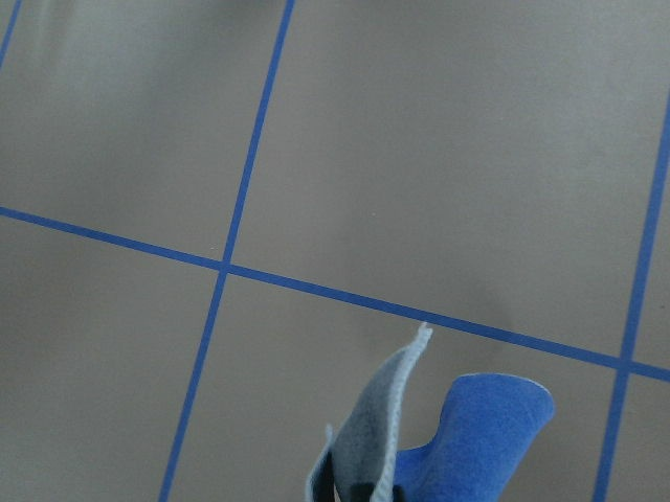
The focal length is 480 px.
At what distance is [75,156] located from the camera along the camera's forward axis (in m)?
0.592

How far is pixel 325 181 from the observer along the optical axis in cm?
50.9

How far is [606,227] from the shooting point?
0.438m

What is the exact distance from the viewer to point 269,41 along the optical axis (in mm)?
552

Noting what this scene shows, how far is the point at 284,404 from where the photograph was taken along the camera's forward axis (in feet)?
1.585

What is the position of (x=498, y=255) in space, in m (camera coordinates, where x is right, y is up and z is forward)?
(0.153, -0.006, 0.456)

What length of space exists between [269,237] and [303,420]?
189 millimetres

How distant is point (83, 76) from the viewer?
60.9 cm

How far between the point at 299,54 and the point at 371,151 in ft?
0.469

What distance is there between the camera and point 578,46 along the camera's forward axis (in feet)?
1.537

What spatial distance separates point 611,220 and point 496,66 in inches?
7.34

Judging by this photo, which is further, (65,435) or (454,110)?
(65,435)

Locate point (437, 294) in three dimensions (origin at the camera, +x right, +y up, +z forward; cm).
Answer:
(9.7, -4.3, 46.4)

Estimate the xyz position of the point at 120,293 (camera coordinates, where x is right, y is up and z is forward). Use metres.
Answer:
(-0.243, -0.050, 0.547)

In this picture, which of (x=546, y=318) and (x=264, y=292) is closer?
(x=546, y=318)

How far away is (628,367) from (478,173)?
0.217m

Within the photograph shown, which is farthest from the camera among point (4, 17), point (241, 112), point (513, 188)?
point (4, 17)

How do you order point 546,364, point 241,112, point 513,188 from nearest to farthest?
1. point 546,364
2. point 513,188
3. point 241,112

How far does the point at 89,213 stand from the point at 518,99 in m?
0.493

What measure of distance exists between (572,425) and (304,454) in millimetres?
246

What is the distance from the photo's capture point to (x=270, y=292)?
1.656ft

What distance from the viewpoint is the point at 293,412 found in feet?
1.573
